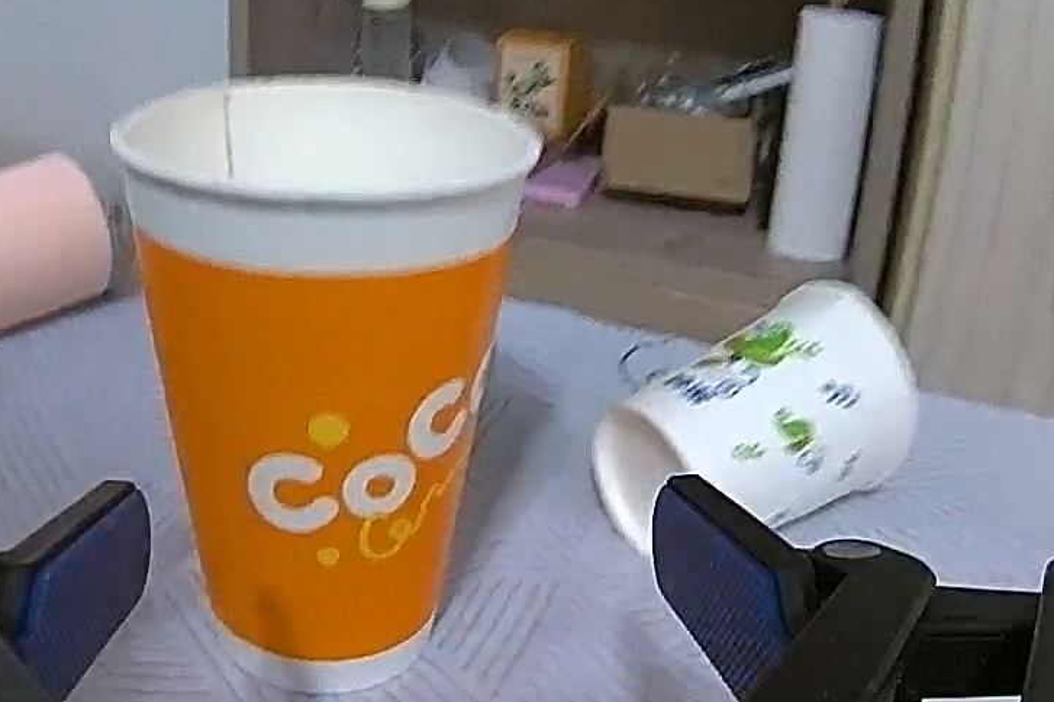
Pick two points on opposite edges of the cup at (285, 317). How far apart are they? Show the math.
Real span: about 13.7 cm
Opposite edges: (219, 623), (338, 79)
Span in pixels = sqrt((338 - 219)^2 + (623 - 79)^2) = 557 px
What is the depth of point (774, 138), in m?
0.803
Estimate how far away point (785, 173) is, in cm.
74.9
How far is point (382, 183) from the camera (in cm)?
25.6
